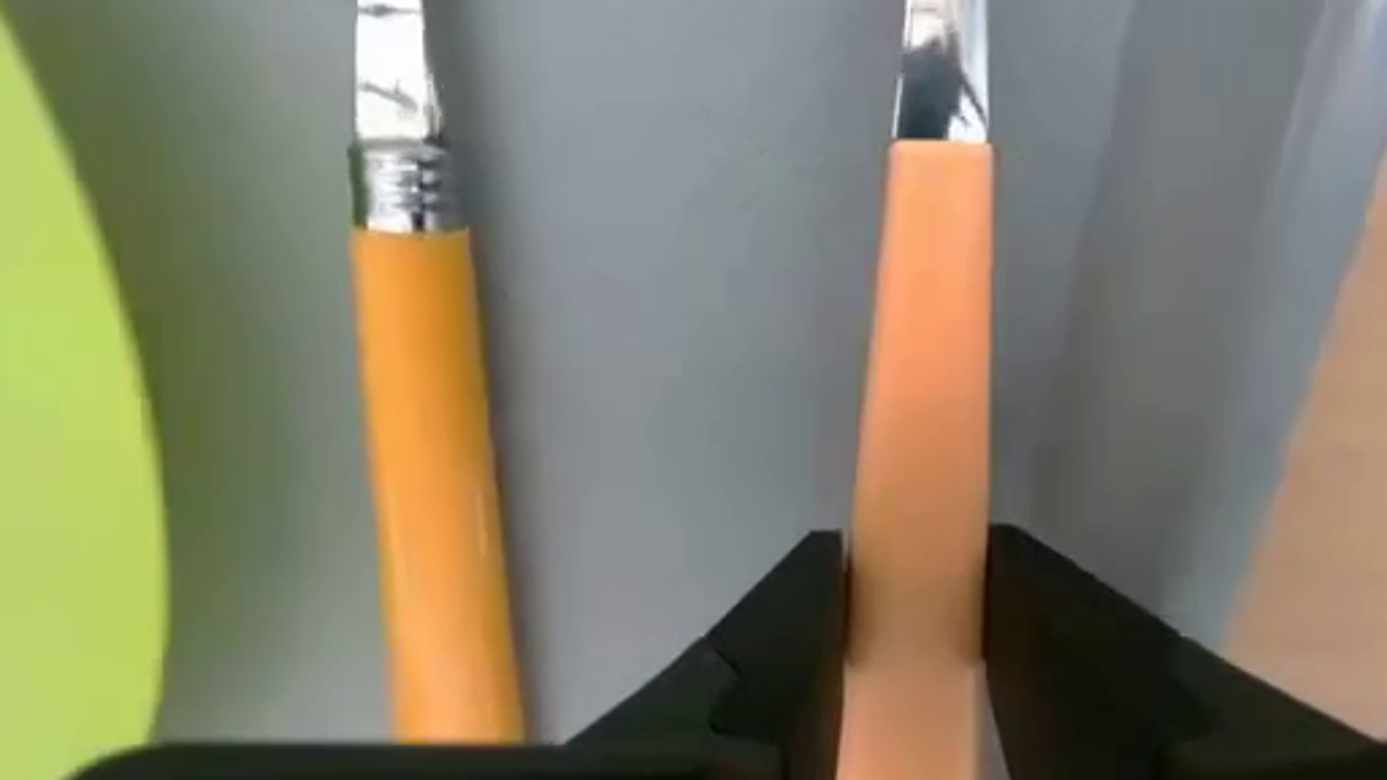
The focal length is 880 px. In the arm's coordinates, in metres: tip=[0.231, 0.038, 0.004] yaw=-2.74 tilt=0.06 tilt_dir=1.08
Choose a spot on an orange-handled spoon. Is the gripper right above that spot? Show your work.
Orange-handled spoon: at (423, 380)
Spot straight below the gripper: (902, 562)
Error right in the image ≈ -0.055 m
Error up in the image ≈ 0.023 m
Image right, in the arm's axes = (cos(yaw), sin(yaw)) = (cos(-2.74), sin(-2.74)) = (-0.920, -0.391)
Image up, in the arm's axes = (-sin(yaw), cos(yaw)) = (0.391, -0.920)
Move = error right × image right + error up × image up = -0.055 × (-0.920, -0.391) + 0.023 × (0.391, -0.920) = (0.060, 0.000) m
Goal = tip + move = (0.231, 0.038) + (0.060, 0.000) = (0.291, 0.038) m
Distance to move = √(0.060² + 0.000²) = 0.060 m
Lined up (within 0.02 m)? 0.060 ≥ 0.02, so no
